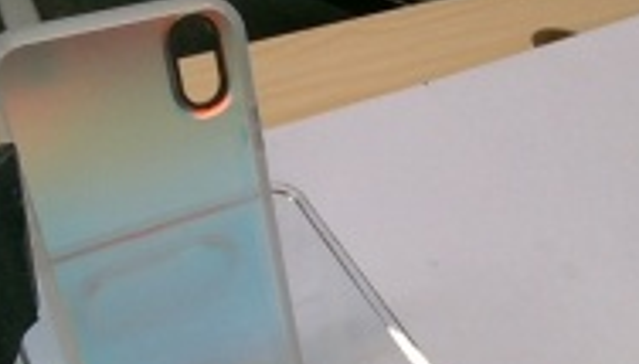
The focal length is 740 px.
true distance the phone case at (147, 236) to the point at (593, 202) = 9.6 in
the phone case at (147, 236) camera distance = 8.8 in
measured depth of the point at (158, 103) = 8.4 in
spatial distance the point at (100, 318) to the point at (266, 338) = 2.4 in
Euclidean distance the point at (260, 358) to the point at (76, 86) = 4.6 in
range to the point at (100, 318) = 8.8 in
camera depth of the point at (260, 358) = 10.3 in
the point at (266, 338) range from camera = 10.2 in
